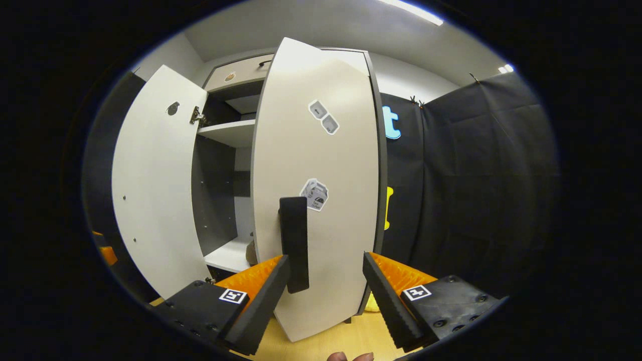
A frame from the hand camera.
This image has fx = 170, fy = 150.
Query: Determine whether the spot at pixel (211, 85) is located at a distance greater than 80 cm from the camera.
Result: No
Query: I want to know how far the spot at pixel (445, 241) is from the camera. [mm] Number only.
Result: 793
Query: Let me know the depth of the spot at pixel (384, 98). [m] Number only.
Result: 1.052
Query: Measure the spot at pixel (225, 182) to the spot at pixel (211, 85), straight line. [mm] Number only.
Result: 411
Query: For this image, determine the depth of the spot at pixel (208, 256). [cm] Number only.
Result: 38.2
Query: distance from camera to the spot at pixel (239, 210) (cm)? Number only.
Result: 63.2
